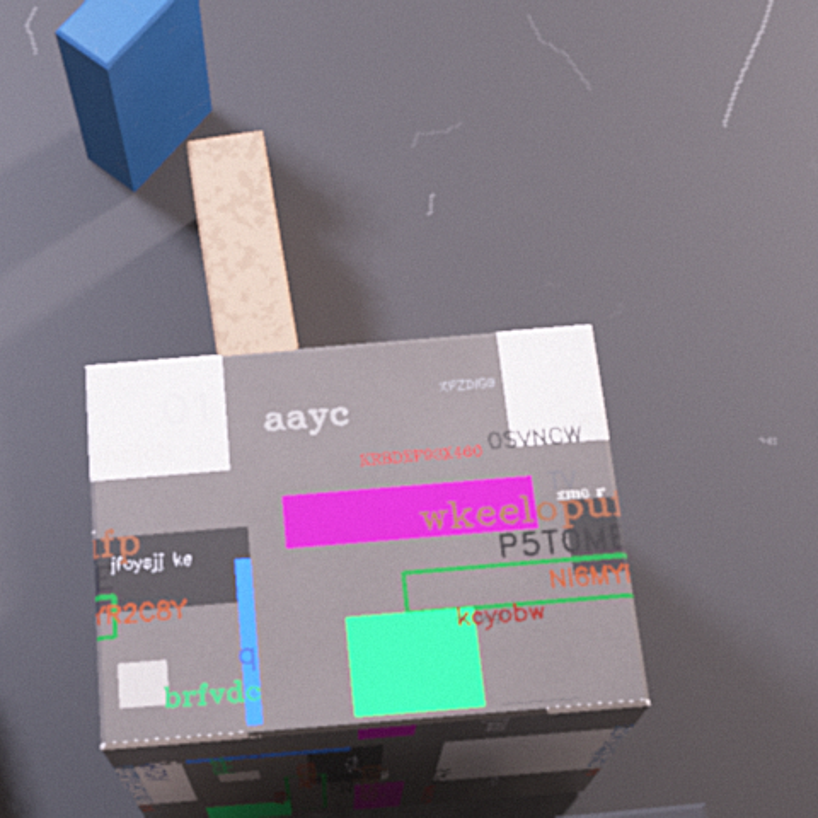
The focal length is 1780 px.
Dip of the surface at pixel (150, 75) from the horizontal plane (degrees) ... 90 deg
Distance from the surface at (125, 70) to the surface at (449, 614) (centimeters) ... 14.8 cm
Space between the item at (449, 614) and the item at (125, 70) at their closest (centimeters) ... 8.0 cm
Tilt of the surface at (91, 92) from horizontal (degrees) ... 90 deg
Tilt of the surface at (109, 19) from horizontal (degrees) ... 0 deg
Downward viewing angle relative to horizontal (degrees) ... 68 deg
